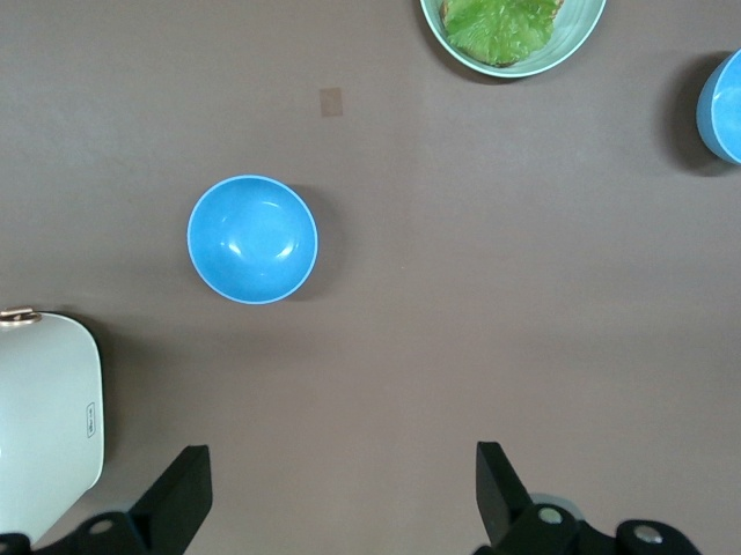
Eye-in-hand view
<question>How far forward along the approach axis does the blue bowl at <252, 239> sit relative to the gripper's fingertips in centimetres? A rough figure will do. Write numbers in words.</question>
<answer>Thirty-five centimetres</answer>
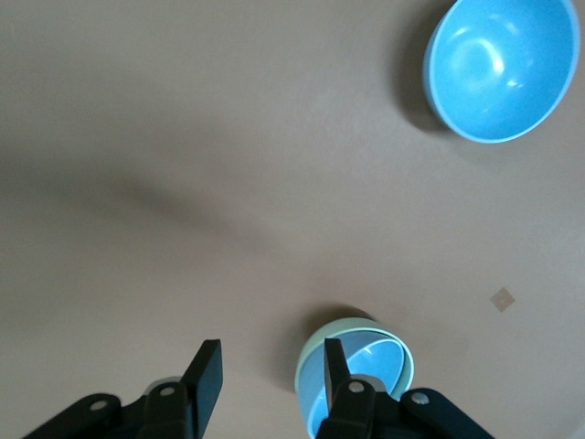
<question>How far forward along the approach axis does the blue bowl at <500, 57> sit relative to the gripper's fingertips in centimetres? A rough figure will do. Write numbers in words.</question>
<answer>Nineteen centimetres</answer>
